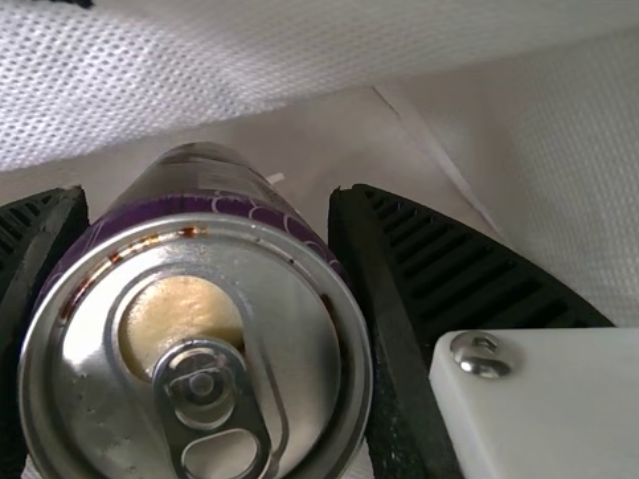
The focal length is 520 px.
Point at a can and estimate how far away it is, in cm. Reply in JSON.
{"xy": [294, 320], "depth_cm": 8.1}
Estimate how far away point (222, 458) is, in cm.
7.6
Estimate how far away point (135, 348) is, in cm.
7.9
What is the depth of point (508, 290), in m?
0.078
